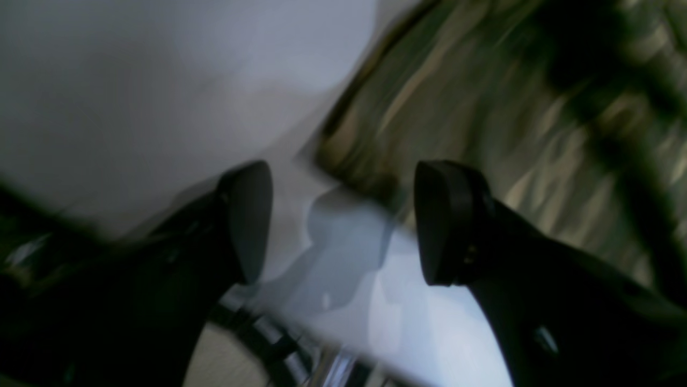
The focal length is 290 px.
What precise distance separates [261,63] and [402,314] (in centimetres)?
12.2

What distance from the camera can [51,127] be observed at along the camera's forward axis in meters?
0.098

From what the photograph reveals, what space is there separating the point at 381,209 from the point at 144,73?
0.347 ft

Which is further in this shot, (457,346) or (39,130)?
(457,346)

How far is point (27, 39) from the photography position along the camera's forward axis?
0.324 ft

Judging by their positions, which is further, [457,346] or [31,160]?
[457,346]

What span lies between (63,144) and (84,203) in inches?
0.84

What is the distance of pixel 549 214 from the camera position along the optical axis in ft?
0.458

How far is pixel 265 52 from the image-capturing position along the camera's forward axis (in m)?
0.117

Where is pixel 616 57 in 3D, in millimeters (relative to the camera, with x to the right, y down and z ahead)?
(140, -73, 150)

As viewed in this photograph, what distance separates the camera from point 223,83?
0.112 metres

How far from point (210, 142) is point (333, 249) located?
6.5cm

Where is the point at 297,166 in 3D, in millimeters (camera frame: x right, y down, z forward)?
(-22, -13, 122)

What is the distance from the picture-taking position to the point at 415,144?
13.3 centimetres

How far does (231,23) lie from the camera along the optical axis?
11.4cm

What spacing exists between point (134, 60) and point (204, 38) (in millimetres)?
26

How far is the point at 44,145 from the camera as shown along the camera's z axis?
9.8 centimetres

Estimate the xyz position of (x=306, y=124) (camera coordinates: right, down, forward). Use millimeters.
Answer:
(-18, -30, 121)

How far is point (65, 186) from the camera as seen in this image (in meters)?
0.099
